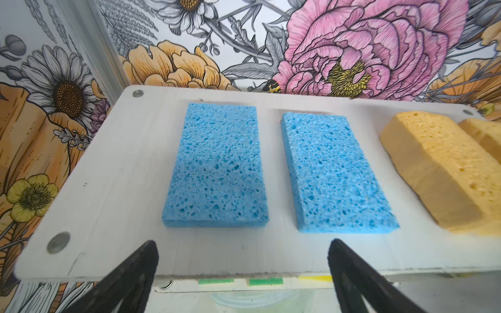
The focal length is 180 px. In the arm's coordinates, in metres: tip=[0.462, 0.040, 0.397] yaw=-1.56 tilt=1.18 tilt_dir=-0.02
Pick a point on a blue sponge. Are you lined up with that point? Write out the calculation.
Blue sponge: pixel (340, 200)
Where the gripper would land, going straight down: (239, 266)
Gap right in the picture: about 0.081 m
Gap up in the picture: about 0.041 m
Picture right, in the arm's axes = (cos(yaw), sin(yaw)) = (cos(-1.56), sin(-1.56)) = (0.011, -1.000)
Picture up, in the arm's axes = (-sin(yaw), cos(yaw)) = (1.000, 0.011)
Move = gap right * picture right + gap up * picture up = 0.081 * (0.011, -1.000) + 0.041 * (1.000, 0.011) = (0.042, -0.081) m
Target = tip + move = (0.462, 0.040) + (0.042, -0.081) = (0.504, -0.041) m
Distance to move = sqrt(0.042^2 + (-0.081)^2) = 0.091 m
Lined up (within 0.02 m)? 0.091 >= 0.02, so no
